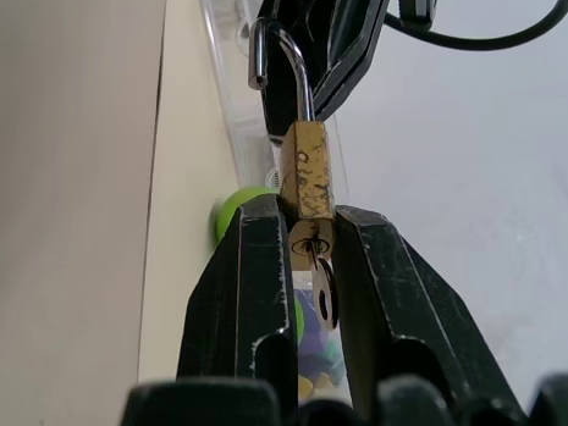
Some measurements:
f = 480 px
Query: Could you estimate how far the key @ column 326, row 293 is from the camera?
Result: 9.3 cm
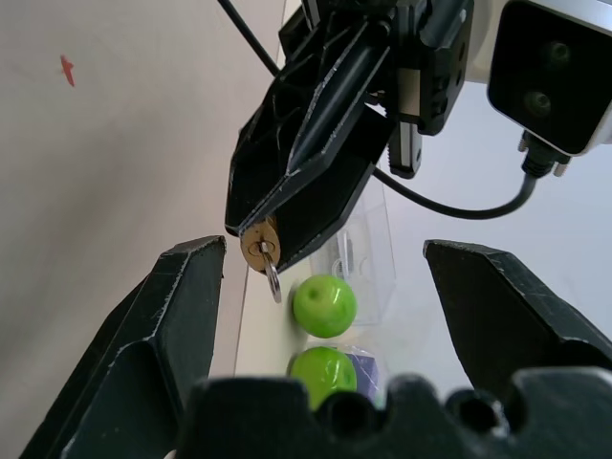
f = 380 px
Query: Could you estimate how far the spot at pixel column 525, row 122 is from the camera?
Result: 12.7 cm
